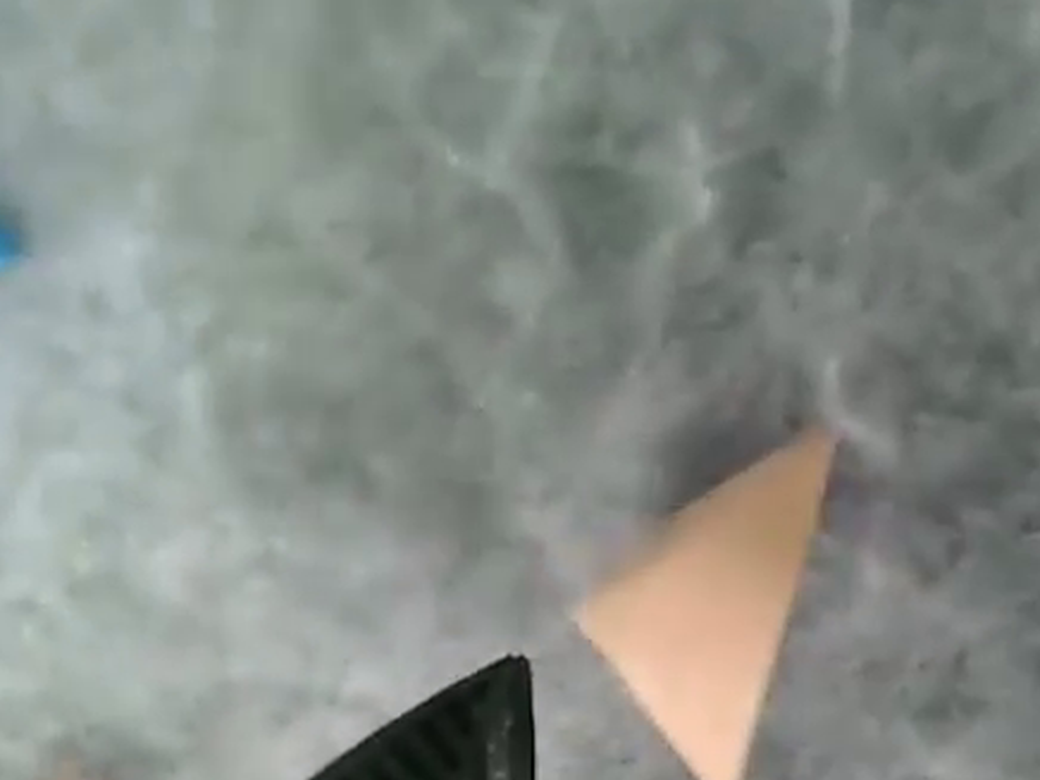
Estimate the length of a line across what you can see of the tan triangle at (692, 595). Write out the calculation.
Physical size ≈ 2.1 cm
Endpoints: (619, 573), (786, 623)
Size in pixels = √((786 - 619)² + (623 - 573)²) = 174 px
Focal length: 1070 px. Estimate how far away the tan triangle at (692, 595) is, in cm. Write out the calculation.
Distance from the camera = focal length · physical size / size in pixels = 1070 · 2.1 / 174 = 12.9 cm
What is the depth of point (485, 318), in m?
0.12
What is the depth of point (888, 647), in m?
0.13
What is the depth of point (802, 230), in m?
0.11
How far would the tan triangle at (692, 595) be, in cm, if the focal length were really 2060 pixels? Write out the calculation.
Distance from the camera = focal length · physical size / size in pixels = 2060 · 2.1 / 174 = 24.9 cm
